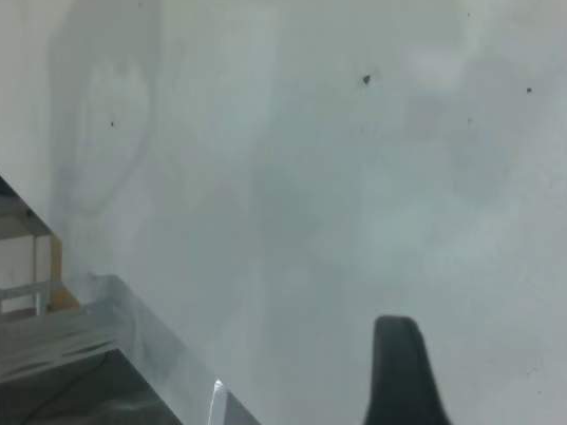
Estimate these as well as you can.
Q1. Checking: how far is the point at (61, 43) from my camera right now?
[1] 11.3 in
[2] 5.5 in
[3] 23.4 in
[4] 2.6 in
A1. [3] 23.4 in

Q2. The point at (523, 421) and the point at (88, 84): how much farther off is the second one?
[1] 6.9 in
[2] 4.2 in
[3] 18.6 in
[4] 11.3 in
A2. [4] 11.3 in

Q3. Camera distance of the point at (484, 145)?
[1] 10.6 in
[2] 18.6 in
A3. [1] 10.6 in

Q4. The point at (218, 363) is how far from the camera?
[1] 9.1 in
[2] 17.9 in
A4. [2] 17.9 in

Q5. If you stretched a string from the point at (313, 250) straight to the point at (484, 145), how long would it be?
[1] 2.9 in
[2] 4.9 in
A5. [2] 4.9 in

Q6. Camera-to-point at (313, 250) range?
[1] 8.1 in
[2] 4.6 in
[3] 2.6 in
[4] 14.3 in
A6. [4] 14.3 in

